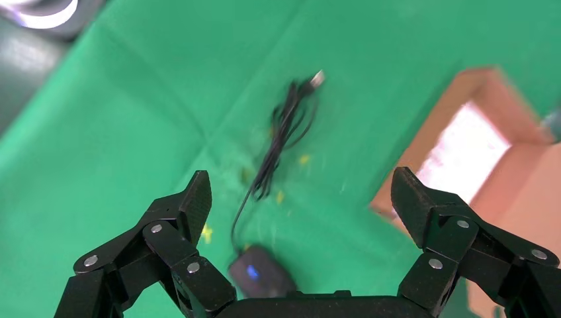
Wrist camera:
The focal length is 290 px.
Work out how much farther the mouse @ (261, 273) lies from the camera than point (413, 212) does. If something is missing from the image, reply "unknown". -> How much farther the mouse @ (261, 273) is than point (413, 212) from the camera: 24.6 cm.
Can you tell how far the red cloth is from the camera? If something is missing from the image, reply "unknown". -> unknown
